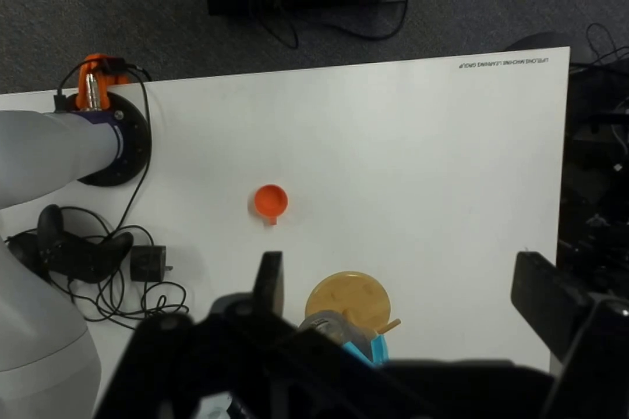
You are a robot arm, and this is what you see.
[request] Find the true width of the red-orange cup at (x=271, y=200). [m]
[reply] Maybe 0.061 metres.
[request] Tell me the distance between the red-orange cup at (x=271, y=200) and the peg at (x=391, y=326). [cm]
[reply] 34.4 centimetres or so.
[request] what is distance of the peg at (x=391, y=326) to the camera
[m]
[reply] Roughly 0.835 metres from the viewpoint.
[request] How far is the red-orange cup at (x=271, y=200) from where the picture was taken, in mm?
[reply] About 750 millimetres.
